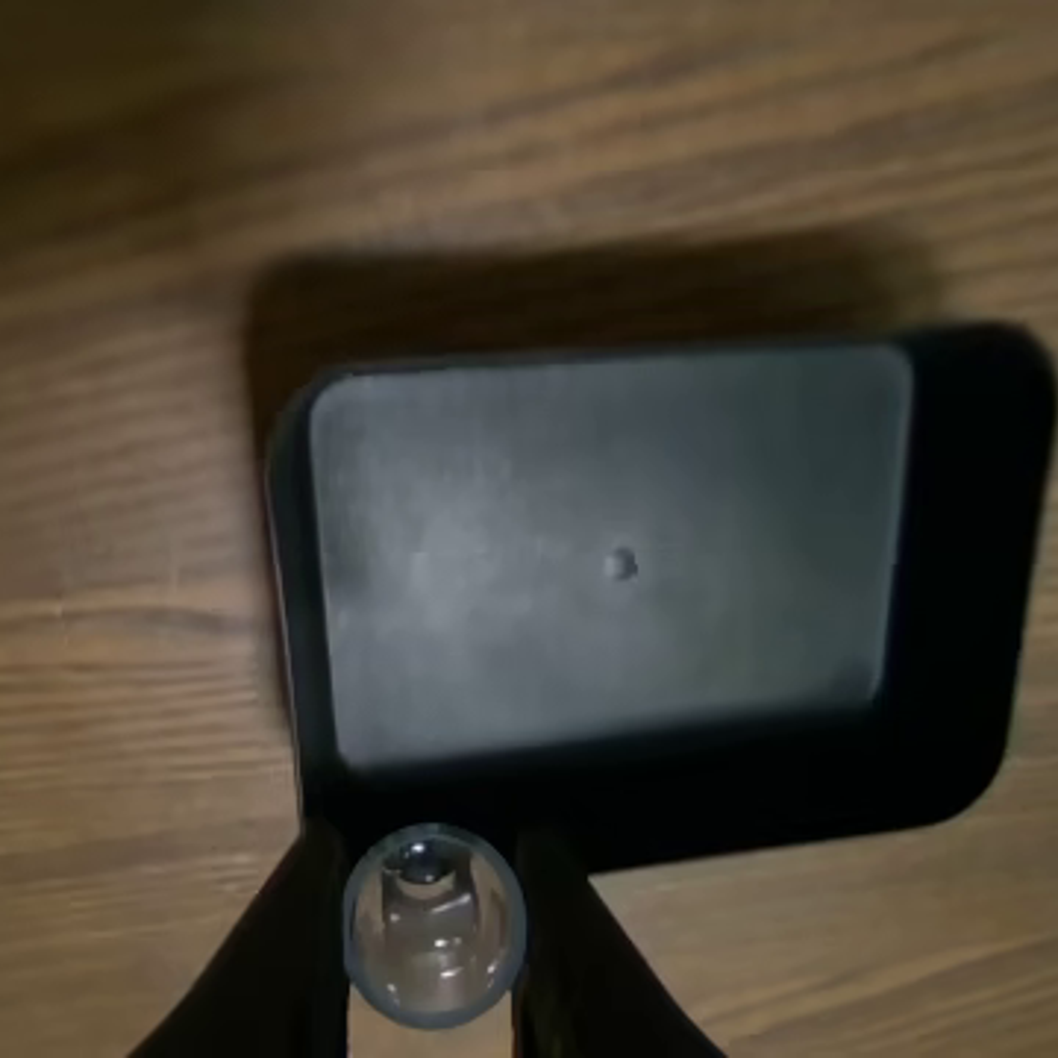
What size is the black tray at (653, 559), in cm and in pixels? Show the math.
Physical size ≈ 18.4 cm
Edges: (282, 629), (1027, 582)
Apparent size = √((1027 − 282)² + (629 − 582)²) = 746 px
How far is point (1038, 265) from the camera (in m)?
0.256
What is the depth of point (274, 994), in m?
0.068
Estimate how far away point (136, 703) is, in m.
0.251
